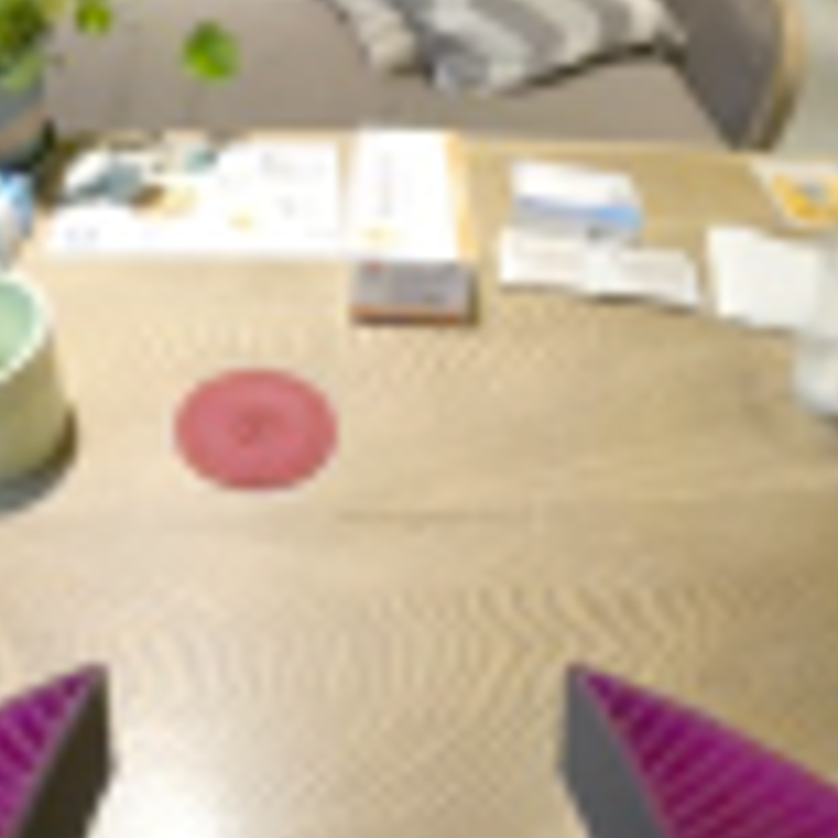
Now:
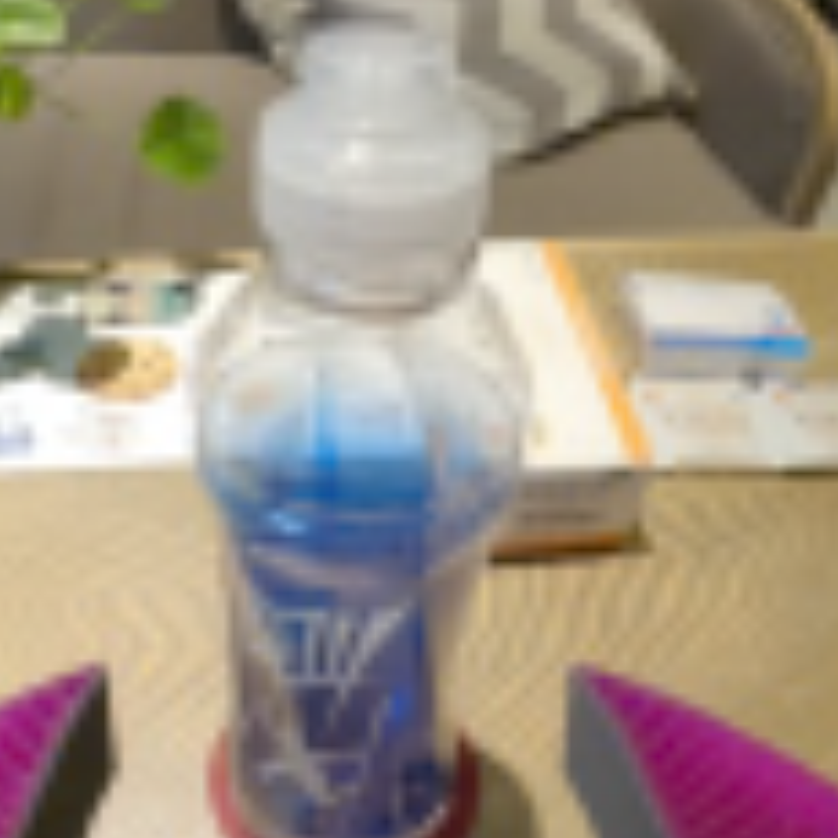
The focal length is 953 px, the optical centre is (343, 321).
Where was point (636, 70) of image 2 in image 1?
[625, 16]
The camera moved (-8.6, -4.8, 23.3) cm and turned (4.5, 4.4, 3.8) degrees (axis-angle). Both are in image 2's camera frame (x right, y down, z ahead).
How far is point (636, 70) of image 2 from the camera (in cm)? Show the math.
Match in image 1: (625, 16)
Lens distortion: too large to triangulate
Depth ≈ 119.2 cm
